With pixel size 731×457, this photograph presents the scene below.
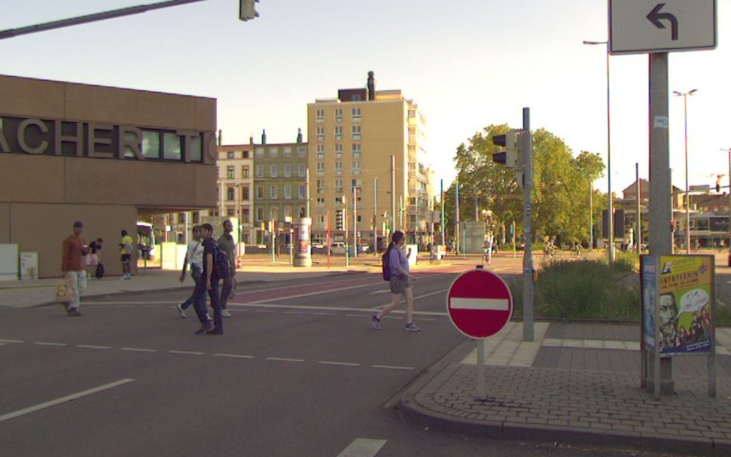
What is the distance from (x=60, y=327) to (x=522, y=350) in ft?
23.8

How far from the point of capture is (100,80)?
1191 inches

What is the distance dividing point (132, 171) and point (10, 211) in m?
4.95

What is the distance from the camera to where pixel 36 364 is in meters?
8.58

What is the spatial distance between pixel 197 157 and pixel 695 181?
140 feet

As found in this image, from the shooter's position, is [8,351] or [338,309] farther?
[338,309]

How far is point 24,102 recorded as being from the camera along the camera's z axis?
93.7ft

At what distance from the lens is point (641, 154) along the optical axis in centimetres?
709

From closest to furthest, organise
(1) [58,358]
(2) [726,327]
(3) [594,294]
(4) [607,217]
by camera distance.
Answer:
(1) [58,358] → (2) [726,327] → (3) [594,294] → (4) [607,217]

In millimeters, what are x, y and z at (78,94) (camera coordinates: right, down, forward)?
(-11500, -5165, 29671)

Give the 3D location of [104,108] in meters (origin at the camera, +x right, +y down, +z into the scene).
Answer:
(-10.68, -4.68, 30.30)

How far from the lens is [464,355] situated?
31.1ft

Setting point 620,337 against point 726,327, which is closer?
point 620,337

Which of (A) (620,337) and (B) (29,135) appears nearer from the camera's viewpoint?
(A) (620,337)

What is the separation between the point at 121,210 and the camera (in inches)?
1205

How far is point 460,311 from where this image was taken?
21.6ft

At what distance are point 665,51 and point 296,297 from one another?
12.7 m

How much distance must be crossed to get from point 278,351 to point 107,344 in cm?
248

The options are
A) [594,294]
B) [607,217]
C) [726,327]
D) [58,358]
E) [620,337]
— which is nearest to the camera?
[58,358]

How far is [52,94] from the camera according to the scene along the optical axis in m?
29.2

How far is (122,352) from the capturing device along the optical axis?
9506 mm

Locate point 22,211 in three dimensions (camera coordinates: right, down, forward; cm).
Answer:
(-1319, -62, 2846)

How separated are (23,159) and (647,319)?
27014 mm
